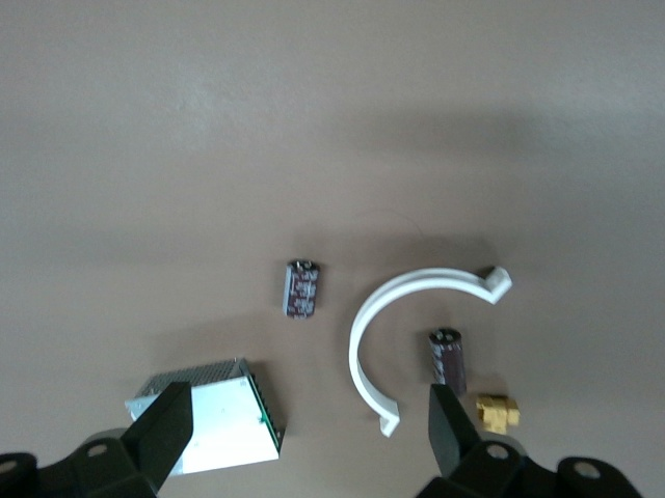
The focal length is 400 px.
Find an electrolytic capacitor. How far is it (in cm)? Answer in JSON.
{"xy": [444, 339], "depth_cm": 37.1}
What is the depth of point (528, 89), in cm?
31.8
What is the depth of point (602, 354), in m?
0.388
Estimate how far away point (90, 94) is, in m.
0.335
